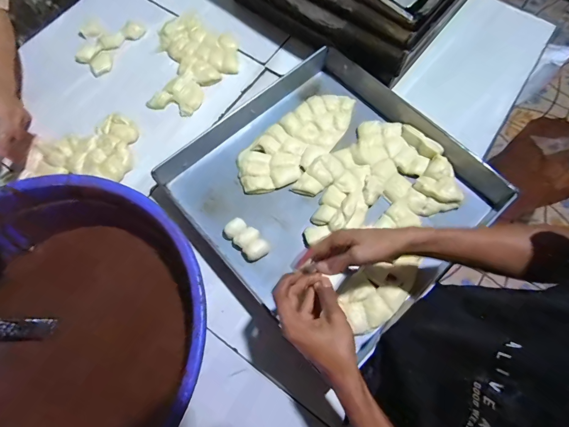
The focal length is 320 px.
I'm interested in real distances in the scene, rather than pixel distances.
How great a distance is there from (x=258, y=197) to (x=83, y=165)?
0.341 meters

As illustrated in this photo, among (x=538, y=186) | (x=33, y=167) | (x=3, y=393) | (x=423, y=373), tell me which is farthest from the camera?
(x=538, y=186)

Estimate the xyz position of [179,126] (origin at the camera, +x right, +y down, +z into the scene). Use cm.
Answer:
(-21.7, -17.8, 66.1)

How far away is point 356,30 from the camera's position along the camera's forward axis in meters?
0.621

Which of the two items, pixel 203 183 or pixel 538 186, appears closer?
pixel 203 183

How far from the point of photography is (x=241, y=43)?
76.7cm

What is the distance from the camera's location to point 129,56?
0.741m

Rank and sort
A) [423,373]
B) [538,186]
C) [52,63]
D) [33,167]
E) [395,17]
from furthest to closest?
[538,186], [52,63], [33,167], [395,17], [423,373]

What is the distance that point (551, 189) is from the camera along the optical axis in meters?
1.108

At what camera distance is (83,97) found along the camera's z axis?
760 mm

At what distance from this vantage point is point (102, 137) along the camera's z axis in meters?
0.626

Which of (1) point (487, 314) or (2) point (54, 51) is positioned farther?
(2) point (54, 51)

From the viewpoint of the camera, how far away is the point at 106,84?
745mm

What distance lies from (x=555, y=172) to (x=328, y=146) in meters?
0.963

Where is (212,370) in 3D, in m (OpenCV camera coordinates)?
(-0.113, 0.246, 0.504)

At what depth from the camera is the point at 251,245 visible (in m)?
0.553

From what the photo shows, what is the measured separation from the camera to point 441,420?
359mm

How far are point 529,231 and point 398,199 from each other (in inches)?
8.53

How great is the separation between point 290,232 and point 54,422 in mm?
445

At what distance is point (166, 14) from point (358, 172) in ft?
2.026

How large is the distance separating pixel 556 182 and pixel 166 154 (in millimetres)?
1253

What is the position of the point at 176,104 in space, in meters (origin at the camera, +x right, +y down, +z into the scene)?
(-0.227, -0.228, 0.673)

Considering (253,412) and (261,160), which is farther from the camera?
(261,160)
